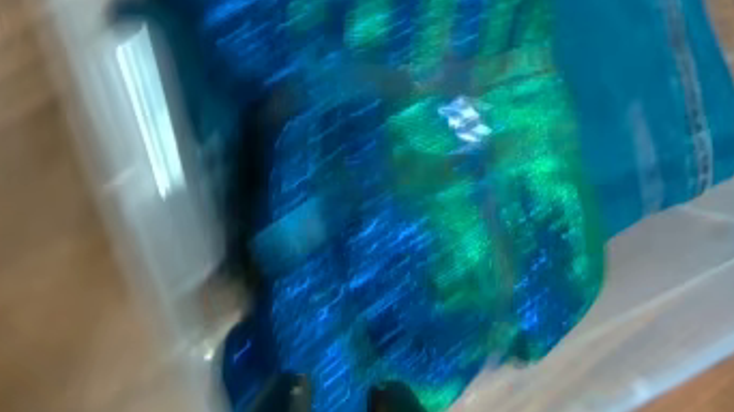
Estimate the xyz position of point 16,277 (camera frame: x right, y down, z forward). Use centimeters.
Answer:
(-15.4, 3.1, 30.3)

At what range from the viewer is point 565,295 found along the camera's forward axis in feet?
0.851

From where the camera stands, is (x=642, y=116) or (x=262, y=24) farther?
(x=642, y=116)

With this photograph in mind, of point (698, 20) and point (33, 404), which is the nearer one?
point (33, 404)

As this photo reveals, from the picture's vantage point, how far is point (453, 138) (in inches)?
9.29

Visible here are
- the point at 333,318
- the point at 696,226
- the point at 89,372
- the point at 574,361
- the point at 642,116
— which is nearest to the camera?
the point at 333,318

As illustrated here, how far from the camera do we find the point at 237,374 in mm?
217

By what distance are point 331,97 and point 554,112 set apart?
92 mm

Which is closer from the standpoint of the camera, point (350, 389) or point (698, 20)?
point (350, 389)

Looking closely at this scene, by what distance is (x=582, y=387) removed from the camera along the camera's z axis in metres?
0.272

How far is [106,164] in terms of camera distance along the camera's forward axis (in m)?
0.313

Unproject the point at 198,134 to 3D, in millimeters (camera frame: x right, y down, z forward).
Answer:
(-58, -25, 236)

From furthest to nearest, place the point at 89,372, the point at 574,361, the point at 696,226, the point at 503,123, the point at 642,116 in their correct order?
the point at 696,226, the point at 642,116, the point at 89,372, the point at 574,361, the point at 503,123

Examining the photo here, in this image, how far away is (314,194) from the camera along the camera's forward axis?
0.212 meters

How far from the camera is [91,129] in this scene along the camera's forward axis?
0.309 metres

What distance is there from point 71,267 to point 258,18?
161mm

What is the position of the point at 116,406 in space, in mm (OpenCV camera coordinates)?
(-116, 92, 324)

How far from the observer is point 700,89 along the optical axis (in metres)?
0.355

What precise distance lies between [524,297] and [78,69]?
0.215m

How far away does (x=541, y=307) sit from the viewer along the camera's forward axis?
25.3cm

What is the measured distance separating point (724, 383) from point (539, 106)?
0.301 meters

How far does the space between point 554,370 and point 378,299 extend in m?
0.108

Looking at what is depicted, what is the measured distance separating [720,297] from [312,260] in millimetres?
196
